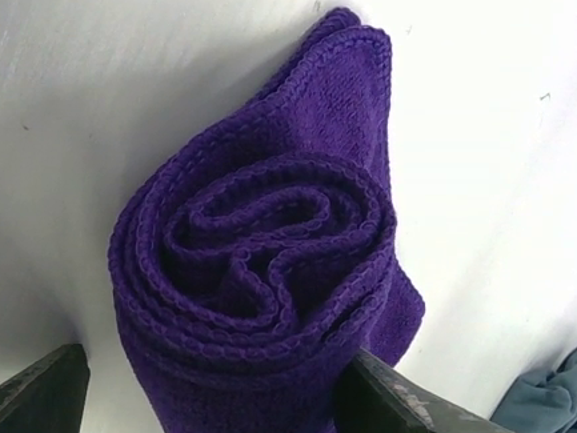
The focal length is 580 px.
Query: how far is the purple towel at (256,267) off the gripper centerline, left or right in cm?
Result: Right 1.2 centimeters.
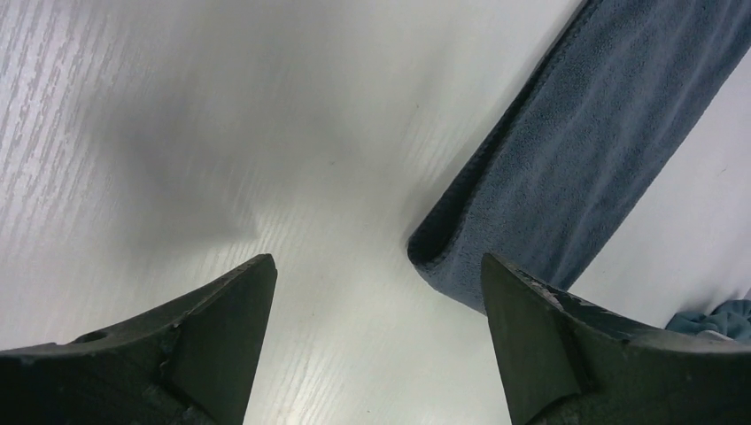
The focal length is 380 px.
Query: how far is the grey towel at (566,150) off the gripper centerline, left or right in cm?
Result: Right 11.6 centimeters.
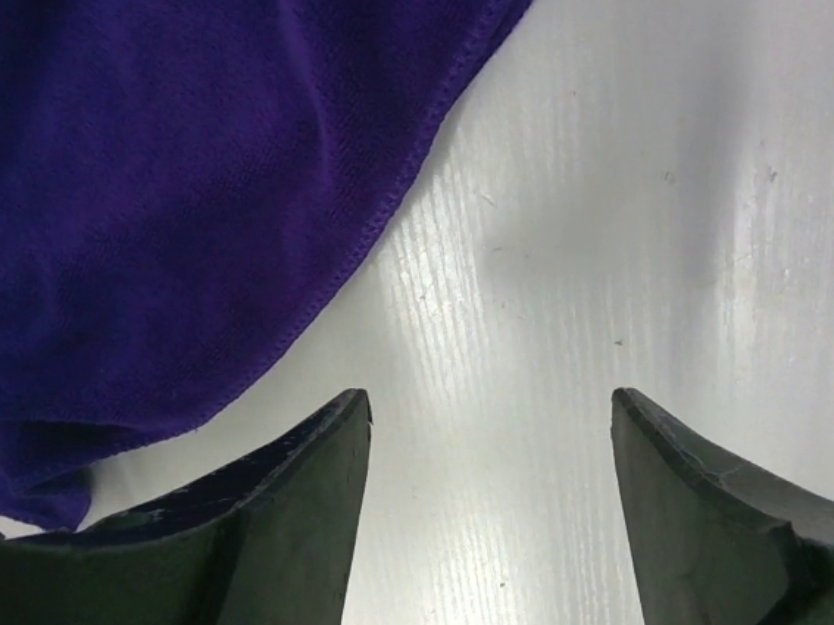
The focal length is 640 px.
Query: how far is the towel at (155,209) off the gripper centerline, left or right in cm?
Result: Left 10.5 centimeters.
